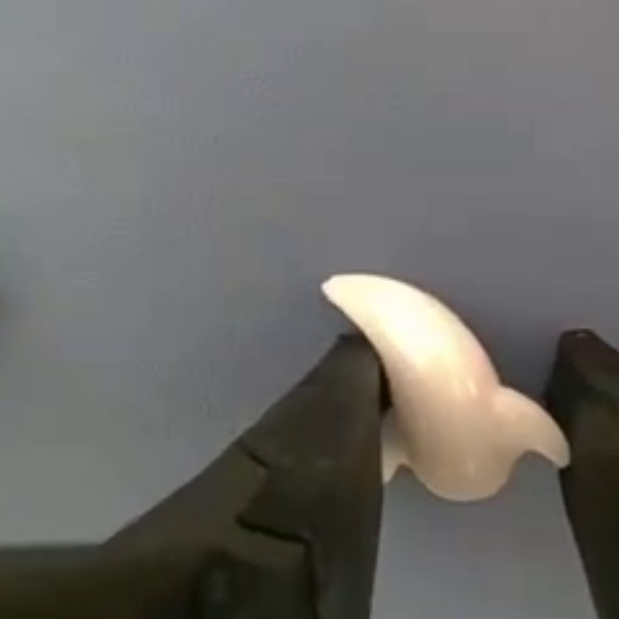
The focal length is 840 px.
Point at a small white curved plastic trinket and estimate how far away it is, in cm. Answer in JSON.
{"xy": [463, 425], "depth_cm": 9.6}
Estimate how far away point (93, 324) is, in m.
0.105
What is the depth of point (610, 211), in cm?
10.4
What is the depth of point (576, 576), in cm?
11.3
